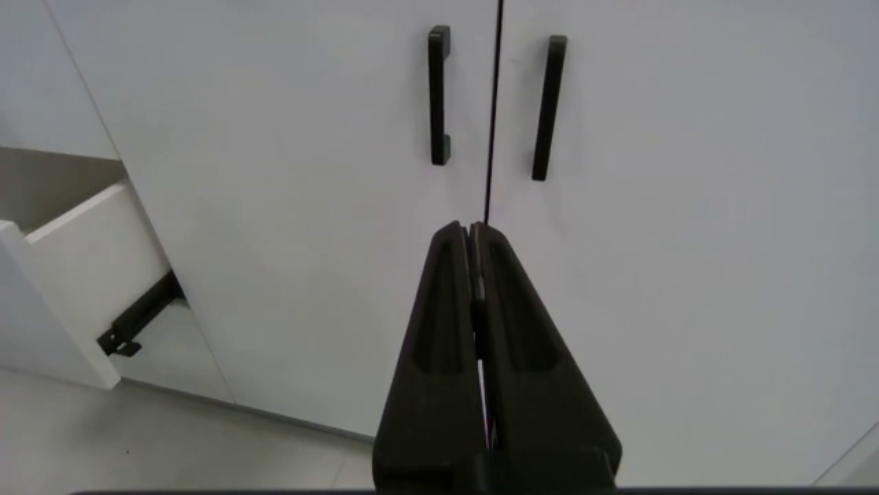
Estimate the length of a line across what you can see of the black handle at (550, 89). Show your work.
Physical span ≈ 10.1 cm
Endpoints: (539, 181), (558, 36)
Apparent span = √((558 - 539)² + (181 - 36)²) = 146 px
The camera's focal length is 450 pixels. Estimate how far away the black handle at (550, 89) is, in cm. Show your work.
Depth = focal length × physical span / apparent span = 450 × 10.1 / 146 = 31.1 cm
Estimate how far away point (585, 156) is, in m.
0.342
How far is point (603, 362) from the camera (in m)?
0.467
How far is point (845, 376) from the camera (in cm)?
40.5
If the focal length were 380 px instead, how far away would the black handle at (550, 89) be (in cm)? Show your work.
Depth = focal length × physical span / apparent span = 380 × 10.1 / 146 = 26.3 cm
